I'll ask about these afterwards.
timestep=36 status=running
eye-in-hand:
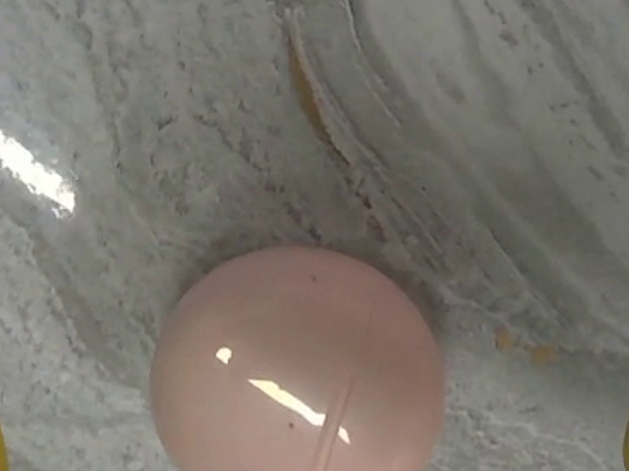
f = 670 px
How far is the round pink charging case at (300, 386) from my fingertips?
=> 11 millimeters.
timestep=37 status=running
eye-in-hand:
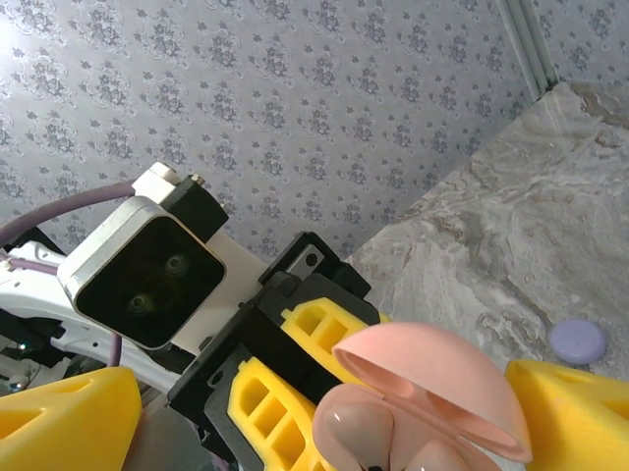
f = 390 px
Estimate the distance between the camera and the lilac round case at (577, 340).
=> 389 millimeters.
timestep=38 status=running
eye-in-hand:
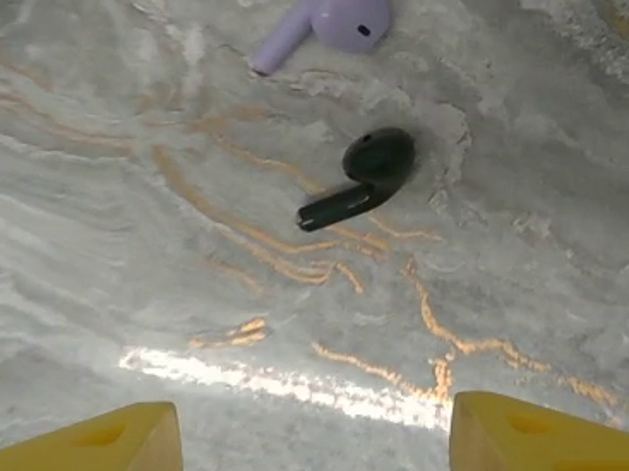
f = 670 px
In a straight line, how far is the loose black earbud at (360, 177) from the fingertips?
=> 57 millimeters.
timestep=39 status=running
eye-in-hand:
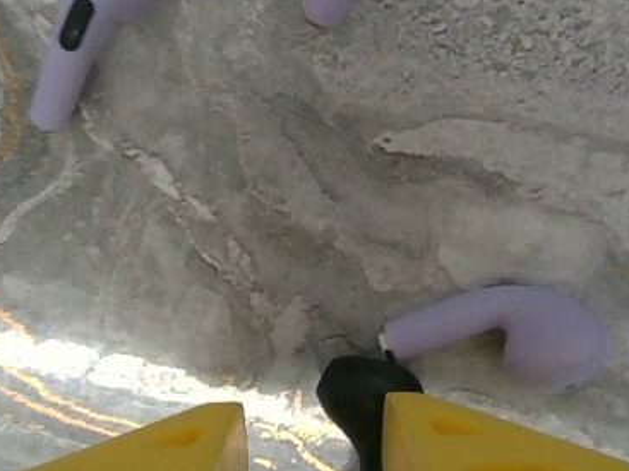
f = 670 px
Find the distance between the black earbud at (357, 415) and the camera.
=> 104 millimeters.
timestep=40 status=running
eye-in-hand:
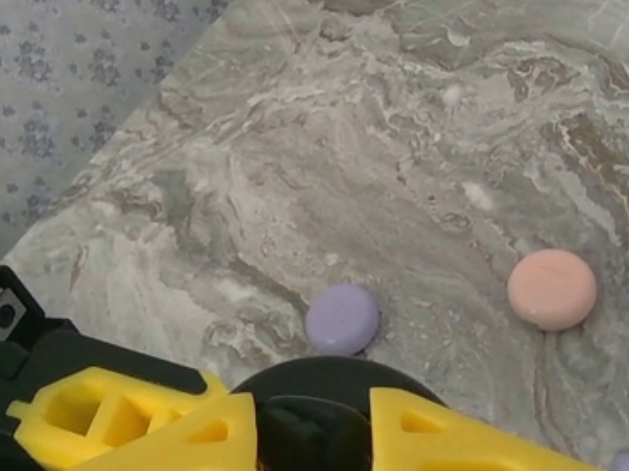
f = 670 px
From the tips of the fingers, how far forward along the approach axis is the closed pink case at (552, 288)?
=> 246 millimeters.
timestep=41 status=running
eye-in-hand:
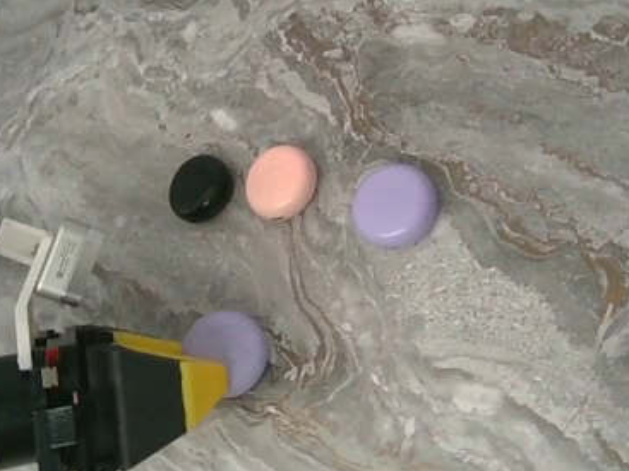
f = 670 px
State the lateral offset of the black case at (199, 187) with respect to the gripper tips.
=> 76 millimeters left.
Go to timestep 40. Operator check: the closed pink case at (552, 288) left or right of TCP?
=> Right.
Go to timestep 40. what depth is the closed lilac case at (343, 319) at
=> 432 millimeters.
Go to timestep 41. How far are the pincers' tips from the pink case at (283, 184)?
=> 325 millimeters.
